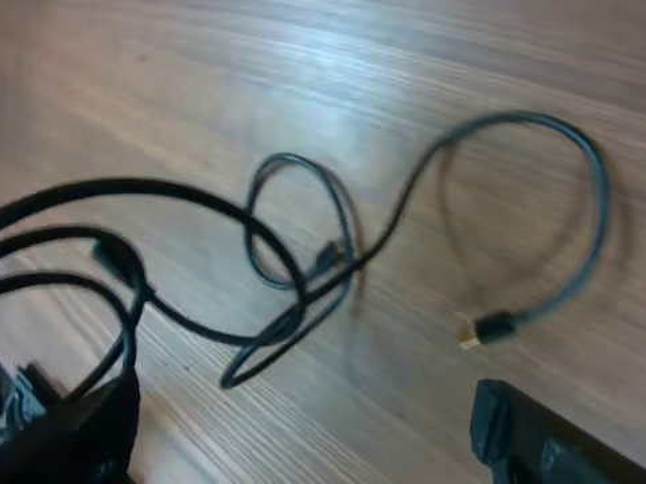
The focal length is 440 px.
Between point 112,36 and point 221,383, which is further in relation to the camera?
point 112,36

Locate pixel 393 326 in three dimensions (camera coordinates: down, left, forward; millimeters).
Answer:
(59, -49, 306)

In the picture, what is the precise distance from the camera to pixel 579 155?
24.1 cm

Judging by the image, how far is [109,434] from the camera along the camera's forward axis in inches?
3.17

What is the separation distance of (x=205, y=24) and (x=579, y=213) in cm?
32.8

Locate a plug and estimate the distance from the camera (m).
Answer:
(487, 327), 0.273 m

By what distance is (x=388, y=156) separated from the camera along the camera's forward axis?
29.9cm

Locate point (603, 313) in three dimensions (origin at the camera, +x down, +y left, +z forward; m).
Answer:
(0.039, -0.154, 0.241)

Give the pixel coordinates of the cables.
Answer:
[315,269]

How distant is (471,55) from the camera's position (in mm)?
266

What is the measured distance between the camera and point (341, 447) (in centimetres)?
33.6

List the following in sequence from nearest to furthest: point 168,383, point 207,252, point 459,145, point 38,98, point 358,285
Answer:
point 459,145 → point 358,285 → point 207,252 → point 168,383 → point 38,98

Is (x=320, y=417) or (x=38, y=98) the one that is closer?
(x=320, y=417)

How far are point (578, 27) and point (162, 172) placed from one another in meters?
0.35

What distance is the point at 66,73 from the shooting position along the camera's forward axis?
49.3cm

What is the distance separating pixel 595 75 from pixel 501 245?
103 mm

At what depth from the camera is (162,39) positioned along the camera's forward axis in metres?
0.41

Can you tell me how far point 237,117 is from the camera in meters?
0.36

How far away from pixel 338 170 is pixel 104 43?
0.32m
